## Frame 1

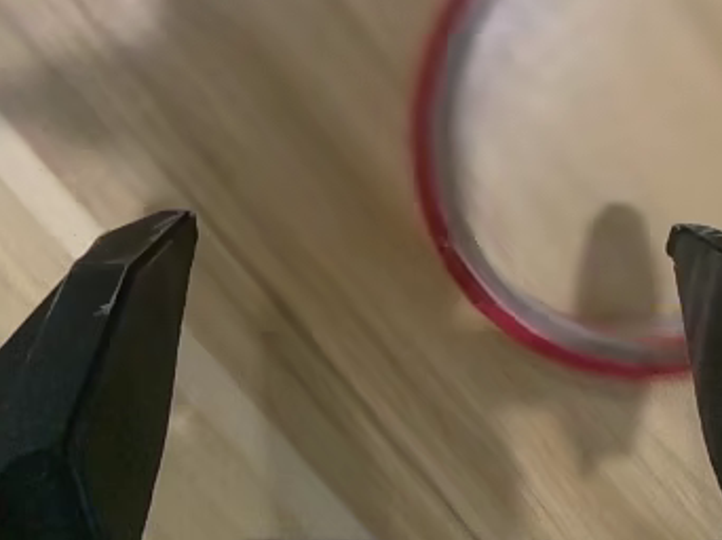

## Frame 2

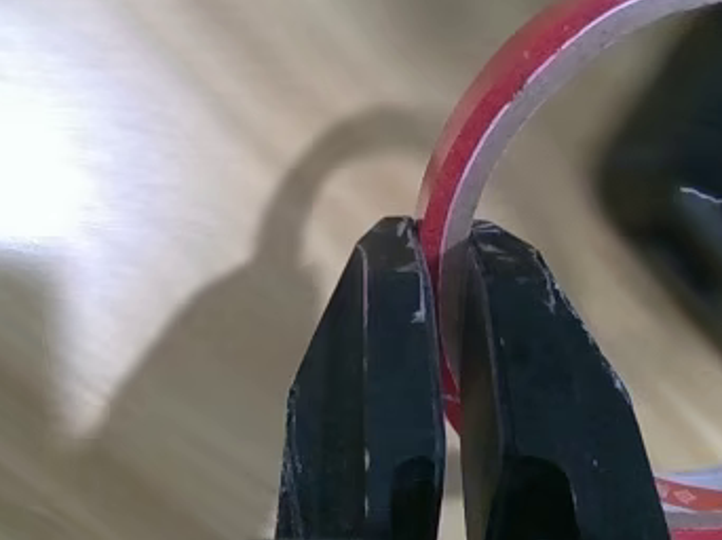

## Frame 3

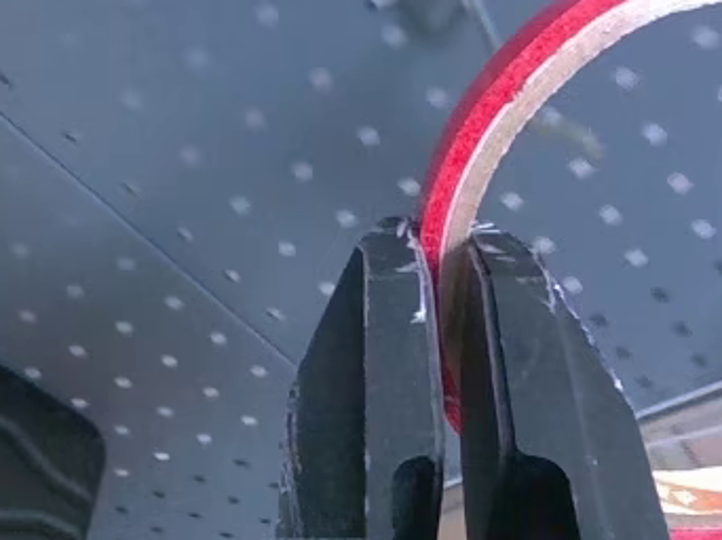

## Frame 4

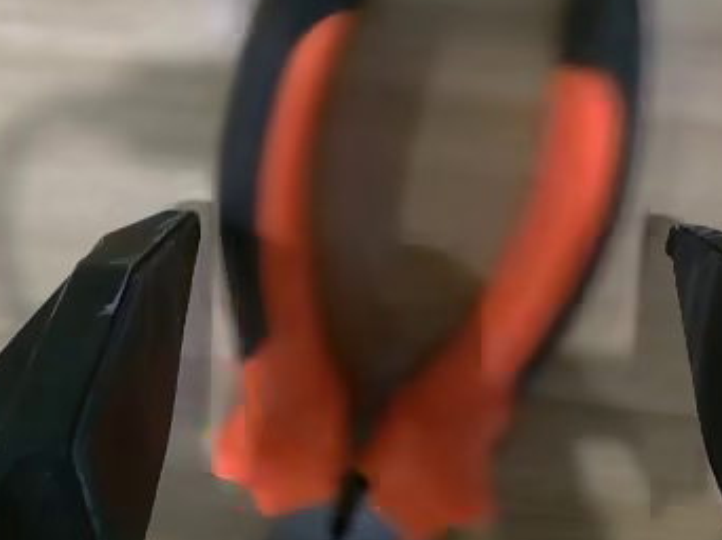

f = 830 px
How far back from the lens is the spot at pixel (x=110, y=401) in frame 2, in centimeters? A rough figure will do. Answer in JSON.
{"estimate_cm": 16}
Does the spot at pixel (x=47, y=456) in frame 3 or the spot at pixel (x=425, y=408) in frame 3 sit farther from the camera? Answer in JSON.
{"estimate": "spot at pixel (x=47, y=456) in frame 3"}
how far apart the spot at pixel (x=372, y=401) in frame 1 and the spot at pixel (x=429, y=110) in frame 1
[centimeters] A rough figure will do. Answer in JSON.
{"estimate_cm": 5}
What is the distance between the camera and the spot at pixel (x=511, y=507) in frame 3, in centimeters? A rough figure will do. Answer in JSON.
{"estimate_cm": 8}
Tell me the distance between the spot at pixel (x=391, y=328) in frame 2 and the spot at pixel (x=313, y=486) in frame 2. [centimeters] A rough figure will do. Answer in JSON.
{"estimate_cm": 2}
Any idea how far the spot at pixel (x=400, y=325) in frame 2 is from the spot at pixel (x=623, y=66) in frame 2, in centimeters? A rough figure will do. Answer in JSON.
{"estimate_cm": 15}
